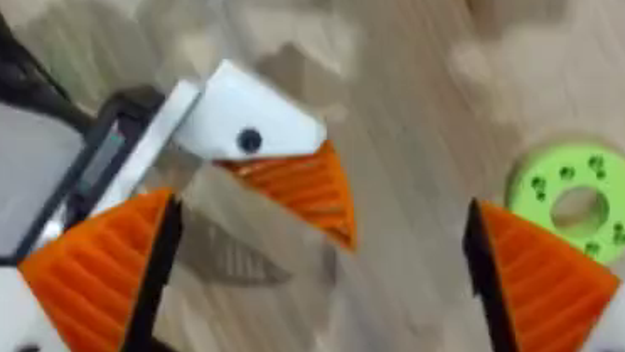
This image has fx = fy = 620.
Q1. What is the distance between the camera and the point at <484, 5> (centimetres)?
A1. 39.7

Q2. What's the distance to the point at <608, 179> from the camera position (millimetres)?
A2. 401

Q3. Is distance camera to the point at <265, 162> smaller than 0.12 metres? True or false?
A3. false

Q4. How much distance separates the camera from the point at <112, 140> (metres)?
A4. 0.237

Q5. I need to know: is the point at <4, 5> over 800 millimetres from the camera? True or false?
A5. false

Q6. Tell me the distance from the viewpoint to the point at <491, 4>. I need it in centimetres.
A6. 39.7

